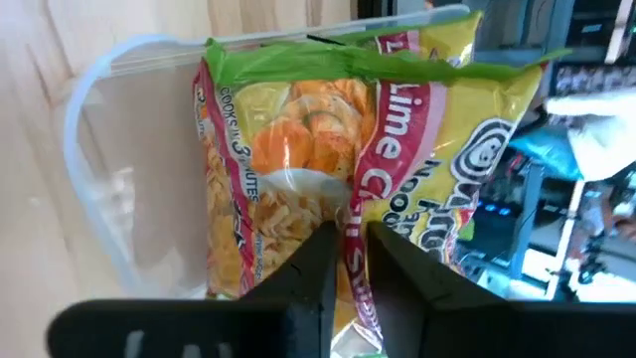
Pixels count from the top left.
measured fingertip distance to the green-and-yellow packet near (338, 139) (cm) ... 4
